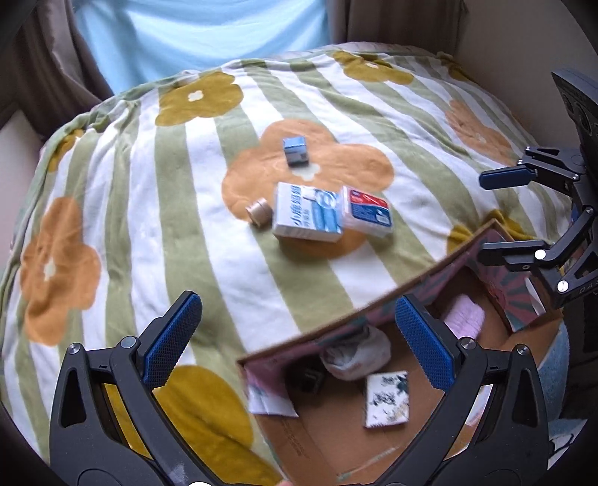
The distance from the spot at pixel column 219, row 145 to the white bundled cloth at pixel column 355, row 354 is 40.9 cm.
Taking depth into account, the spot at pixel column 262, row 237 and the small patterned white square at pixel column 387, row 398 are 25.0 cm apart.
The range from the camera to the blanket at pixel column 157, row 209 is 33.7 cm.
